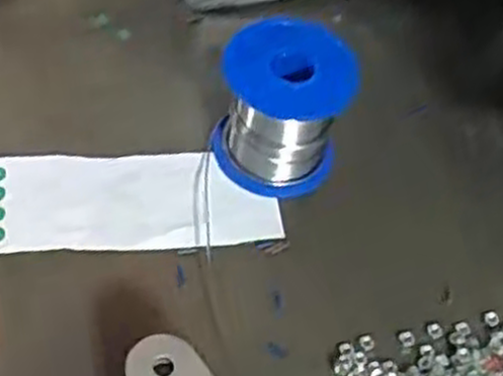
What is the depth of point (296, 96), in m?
0.376
